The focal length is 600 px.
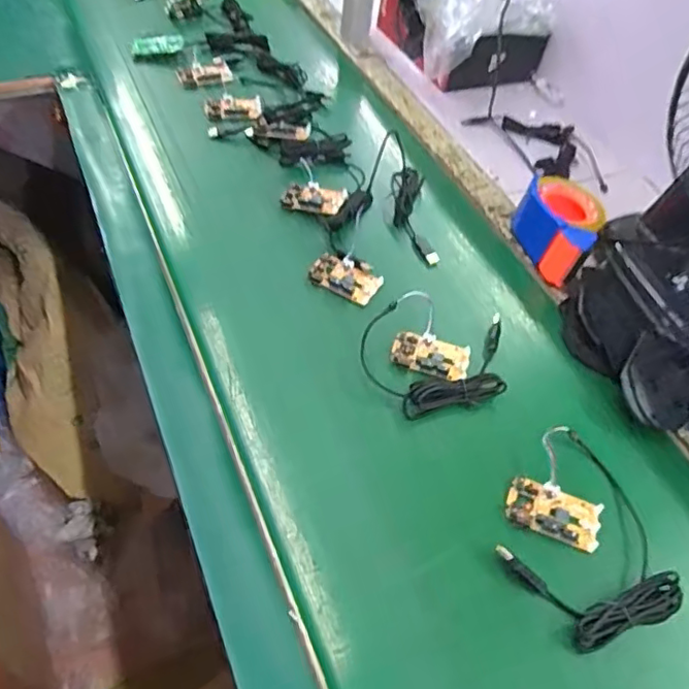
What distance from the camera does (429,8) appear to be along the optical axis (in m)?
0.947

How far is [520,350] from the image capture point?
0.648m

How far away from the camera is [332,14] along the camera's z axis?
111.9 cm

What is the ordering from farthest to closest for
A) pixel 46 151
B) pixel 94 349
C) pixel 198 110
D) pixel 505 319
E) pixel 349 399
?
1. pixel 94 349
2. pixel 46 151
3. pixel 198 110
4. pixel 505 319
5. pixel 349 399

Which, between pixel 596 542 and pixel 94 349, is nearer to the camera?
pixel 596 542

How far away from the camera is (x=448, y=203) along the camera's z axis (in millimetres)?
797

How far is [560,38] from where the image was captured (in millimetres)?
1001

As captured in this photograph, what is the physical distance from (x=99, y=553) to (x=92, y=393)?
317 mm

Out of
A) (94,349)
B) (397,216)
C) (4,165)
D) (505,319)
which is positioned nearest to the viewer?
(505,319)

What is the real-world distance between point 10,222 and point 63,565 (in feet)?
2.512

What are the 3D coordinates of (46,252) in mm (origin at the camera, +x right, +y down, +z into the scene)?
(-625, -194, 1261)

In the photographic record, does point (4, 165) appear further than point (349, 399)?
Yes

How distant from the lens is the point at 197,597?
1.156 m

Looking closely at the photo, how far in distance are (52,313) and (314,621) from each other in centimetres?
104.6

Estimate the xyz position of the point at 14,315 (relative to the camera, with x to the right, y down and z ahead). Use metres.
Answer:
(-0.734, -0.065, 1.337)

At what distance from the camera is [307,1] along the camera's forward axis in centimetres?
114.3

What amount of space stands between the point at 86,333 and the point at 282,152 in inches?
25.57

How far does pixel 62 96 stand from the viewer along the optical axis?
90.1 centimetres

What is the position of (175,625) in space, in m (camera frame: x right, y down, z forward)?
(-0.317, 0.529, 1.129)

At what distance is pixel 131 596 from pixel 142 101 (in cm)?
89.3

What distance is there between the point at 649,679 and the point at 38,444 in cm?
117.4

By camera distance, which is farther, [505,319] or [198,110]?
[198,110]

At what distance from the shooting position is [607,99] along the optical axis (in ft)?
3.180
